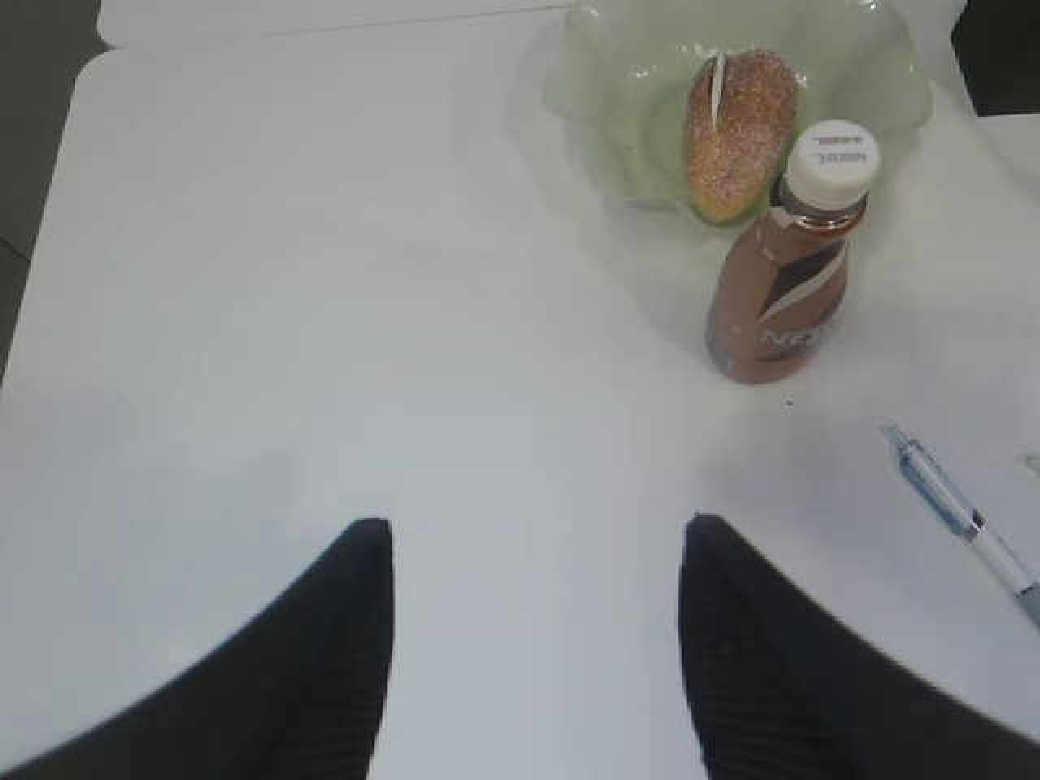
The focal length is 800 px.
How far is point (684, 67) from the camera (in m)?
0.53
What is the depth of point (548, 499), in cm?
41.9
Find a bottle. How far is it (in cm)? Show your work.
Pixel: (785, 272)
Edges: (744, 232), (845, 270)
Apparent size = sqrt((845 - 744)^2 + (270 - 232)^2) = 108 px
Actual size ≈ 4.6 cm
Distance from the camera = focal length * actual size / apparent size = 800 * 4.6 / 108 = 34.1 cm
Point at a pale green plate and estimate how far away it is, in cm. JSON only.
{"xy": [634, 56], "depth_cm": 52.3}
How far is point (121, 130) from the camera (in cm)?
55.3
